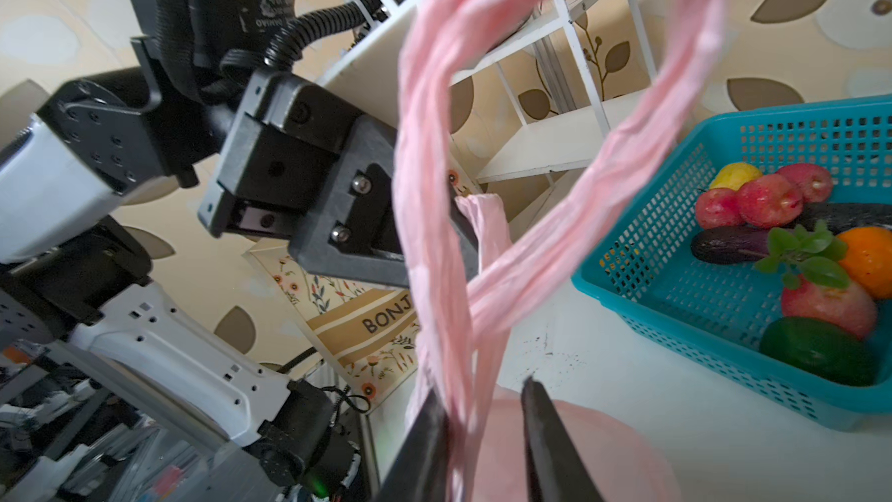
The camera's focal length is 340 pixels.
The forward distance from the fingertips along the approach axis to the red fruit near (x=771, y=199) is 27.6 cm.
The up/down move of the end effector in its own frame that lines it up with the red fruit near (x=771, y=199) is 7.1 cm down.
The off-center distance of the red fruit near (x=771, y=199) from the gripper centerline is 32.3 cm to the right.
